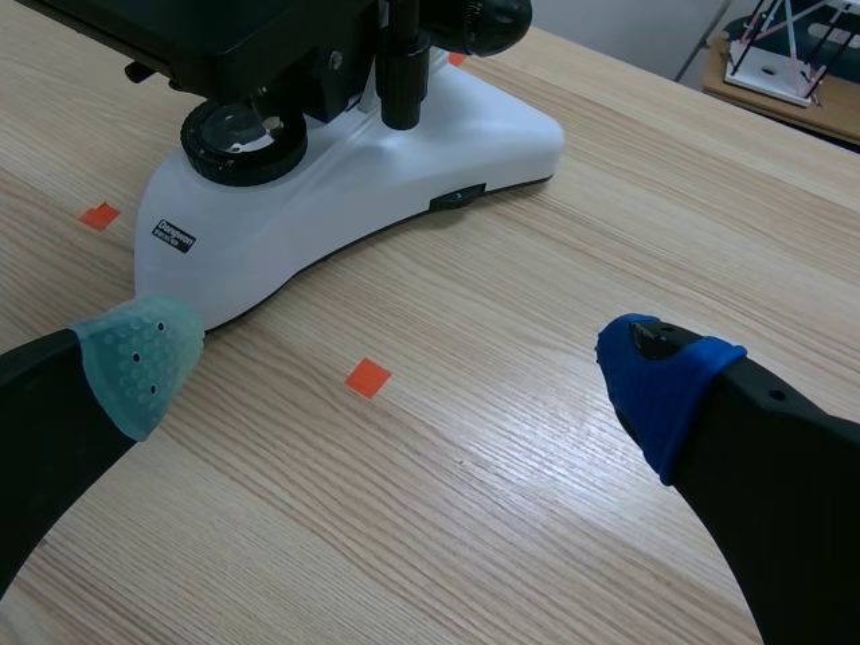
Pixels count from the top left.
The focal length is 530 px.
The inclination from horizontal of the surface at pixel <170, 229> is 22°.
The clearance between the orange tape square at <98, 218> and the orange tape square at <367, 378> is 19.8 centimetres.
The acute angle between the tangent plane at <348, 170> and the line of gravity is 51°.
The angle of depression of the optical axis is 60°.
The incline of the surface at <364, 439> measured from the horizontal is 0°.
